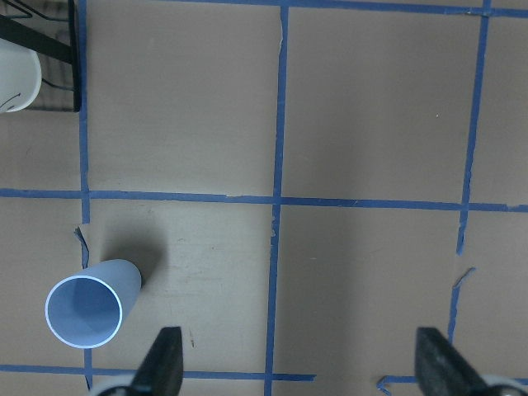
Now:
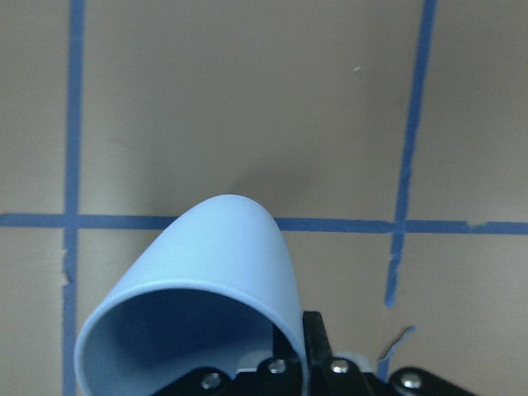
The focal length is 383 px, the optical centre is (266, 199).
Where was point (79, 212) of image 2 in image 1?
[282, 195]
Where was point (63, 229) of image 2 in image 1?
[272, 205]
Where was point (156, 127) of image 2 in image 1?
[326, 149]
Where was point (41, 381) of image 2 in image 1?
[254, 293]
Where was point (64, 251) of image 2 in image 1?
[273, 217]
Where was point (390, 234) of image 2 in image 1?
[459, 211]
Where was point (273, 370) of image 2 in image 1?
on the gripper
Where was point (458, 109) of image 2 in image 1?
[500, 137]
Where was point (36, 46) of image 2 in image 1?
[265, 106]
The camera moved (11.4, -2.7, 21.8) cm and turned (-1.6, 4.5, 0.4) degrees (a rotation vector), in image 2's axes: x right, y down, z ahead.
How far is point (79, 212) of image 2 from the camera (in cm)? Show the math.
In image 1: (282, 195)
Lens distortion: small
With the camera's turn undone = (282, 195) rotated by (1.6, -4.5, -0.4) degrees = (252, 184)
Parallax in x = 252 - 79 = 173 px
Pixels from centre = 252 - 266 = -14 px
Depth = (focal length · move right - pixels from centre · move ahead) / parallax = (383 · 11.4 - (-14) · 21.8) / 173 = (4366.2 - (-305.2)) / 173 = 4671.4 / 173 = 27.0 cm
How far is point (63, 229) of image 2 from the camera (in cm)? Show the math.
In image 1: (272, 205)
Lens distortion: small
With the camera's turn undone = (272, 205) rotated by (1.6, -4.5, -0.4) degrees = (242, 194)
Parallax in x = 242 - 63 = 179 px
Pixels from centre = 242 - 266 = -24 px
Depth = (focal length · move right - pixels from centre · move ahead) / parallax = (383 · 11.4 - (-24) · 21.8) / 179 = (4366.2 - (-523.2)) / 179 = 4889.4 / 179 = 27.3 cm
